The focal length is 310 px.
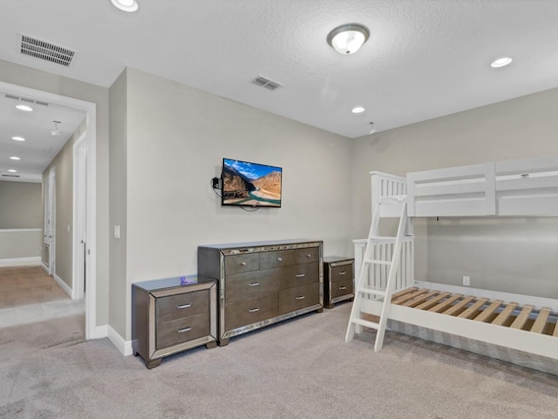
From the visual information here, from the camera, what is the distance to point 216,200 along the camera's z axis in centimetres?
353

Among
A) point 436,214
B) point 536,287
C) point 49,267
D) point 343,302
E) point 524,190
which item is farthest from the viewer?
point 49,267

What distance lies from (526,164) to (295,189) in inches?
105

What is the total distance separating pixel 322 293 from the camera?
158 inches

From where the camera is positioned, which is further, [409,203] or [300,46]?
[409,203]

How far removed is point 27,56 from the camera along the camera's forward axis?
268 centimetres

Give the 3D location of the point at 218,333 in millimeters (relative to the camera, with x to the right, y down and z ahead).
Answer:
(-574, 1182, 2976)

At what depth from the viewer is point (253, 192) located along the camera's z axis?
3.84 meters

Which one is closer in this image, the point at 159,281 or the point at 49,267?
the point at 159,281

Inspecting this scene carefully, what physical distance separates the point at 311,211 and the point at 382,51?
2.50 metres

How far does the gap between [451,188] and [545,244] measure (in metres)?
1.68

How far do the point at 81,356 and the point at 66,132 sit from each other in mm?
3531

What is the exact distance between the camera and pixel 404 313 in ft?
9.46

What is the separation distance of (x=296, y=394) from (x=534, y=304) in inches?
114

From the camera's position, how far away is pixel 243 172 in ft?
12.2

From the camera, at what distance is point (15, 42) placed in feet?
8.14

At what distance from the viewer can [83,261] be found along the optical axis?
15.5ft

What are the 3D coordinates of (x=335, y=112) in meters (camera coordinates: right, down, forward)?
(0.75, -1.29, 4.17)

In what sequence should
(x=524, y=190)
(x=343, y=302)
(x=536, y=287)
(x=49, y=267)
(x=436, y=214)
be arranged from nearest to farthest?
(x=524, y=190) < (x=436, y=214) < (x=536, y=287) < (x=343, y=302) < (x=49, y=267)

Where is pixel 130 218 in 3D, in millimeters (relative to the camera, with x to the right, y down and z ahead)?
(-1363, 86, 2870)

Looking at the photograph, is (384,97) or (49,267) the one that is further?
(49,267)

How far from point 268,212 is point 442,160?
2.50 m

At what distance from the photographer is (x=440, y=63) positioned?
2.86m
